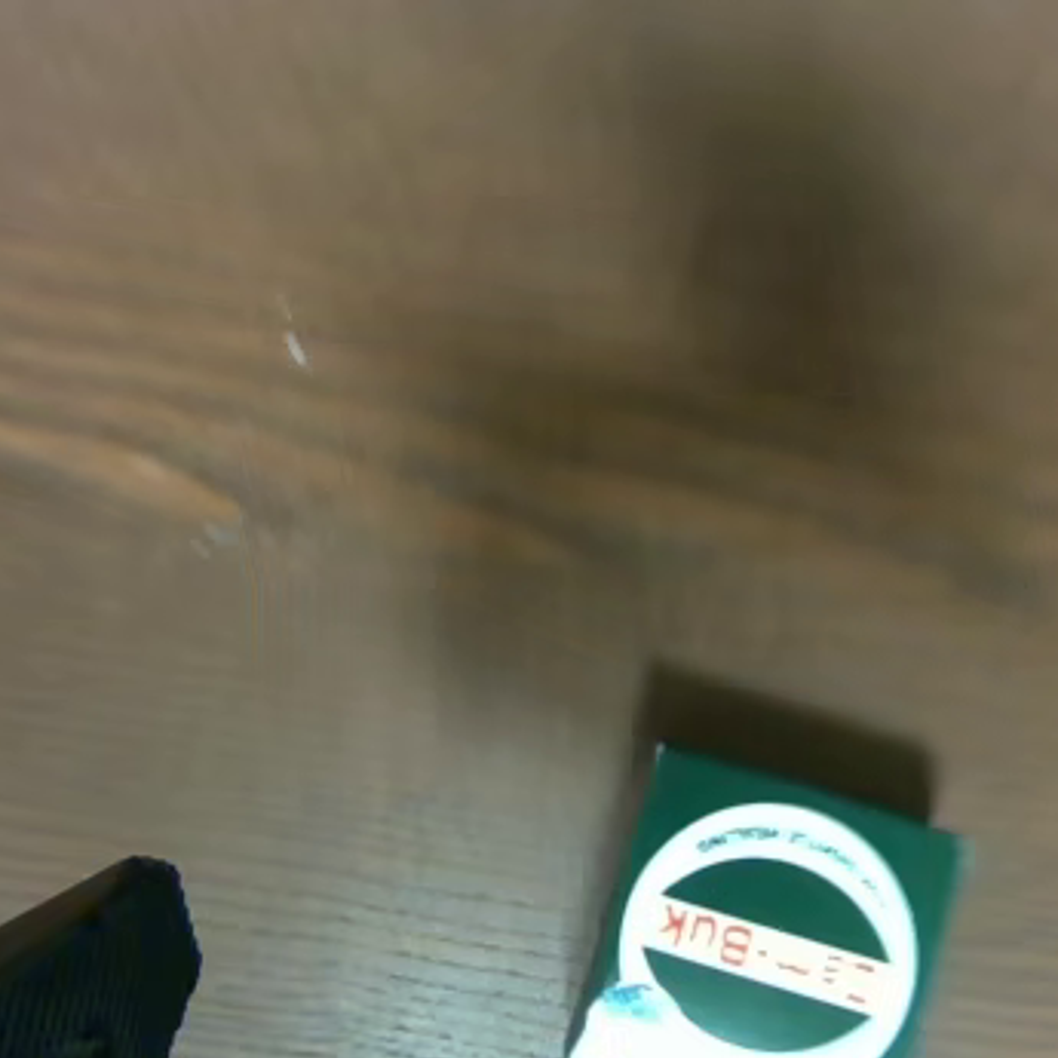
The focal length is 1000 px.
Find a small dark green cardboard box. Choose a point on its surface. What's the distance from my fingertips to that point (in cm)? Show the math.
Where the fingertips would meet: at (629, 907), depth ≈ 9.5 cm
Small dark green cardboard box: at (759, 992), depth ≈ 18.7 cm
Forward = object depth − fingertip depth = 18.7 − 9.5 = 9.2 cm
Right of the fingertips ≈ 2.4 cm
Down from the fingertips ≈ 4.9 cm
Total distance = √(forward² + right² + down²) = √(9.2² + 2.4² + 4.9²) = 10.7 cm
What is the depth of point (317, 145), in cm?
23.5
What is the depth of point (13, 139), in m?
0.234
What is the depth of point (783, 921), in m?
0.189
